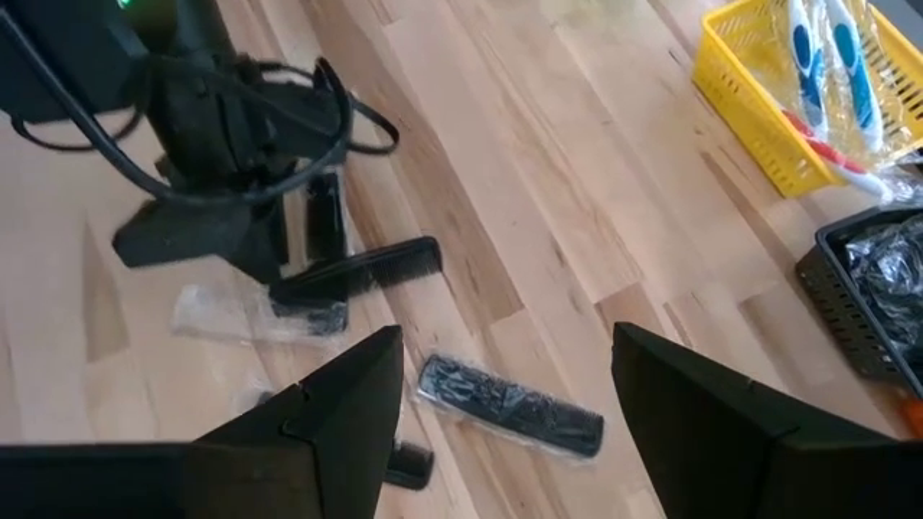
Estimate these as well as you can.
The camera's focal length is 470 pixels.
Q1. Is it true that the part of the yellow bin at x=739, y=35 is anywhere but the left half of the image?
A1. Yes

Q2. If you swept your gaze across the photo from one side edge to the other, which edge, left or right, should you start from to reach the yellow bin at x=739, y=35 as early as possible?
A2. Right

